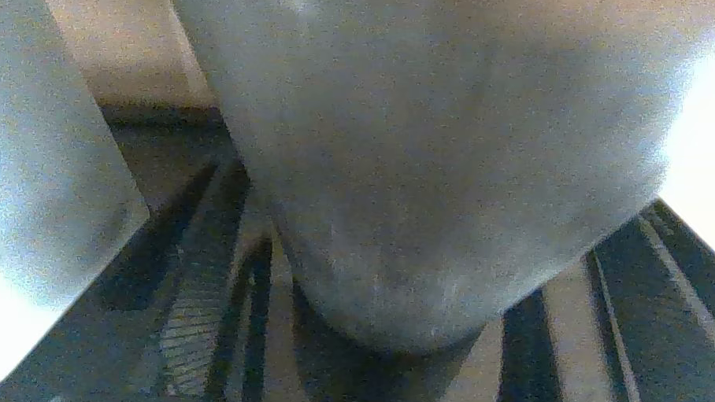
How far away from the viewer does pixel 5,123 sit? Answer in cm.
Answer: 7.3 centimeters
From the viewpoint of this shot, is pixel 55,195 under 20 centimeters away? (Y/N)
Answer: Y
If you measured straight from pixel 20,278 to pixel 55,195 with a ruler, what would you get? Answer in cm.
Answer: 1.7 centimeters
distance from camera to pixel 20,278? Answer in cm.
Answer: 9.2 centimeters
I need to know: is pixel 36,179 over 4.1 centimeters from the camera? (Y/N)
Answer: Y
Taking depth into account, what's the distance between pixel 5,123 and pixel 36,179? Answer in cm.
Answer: 1.3 centimeters
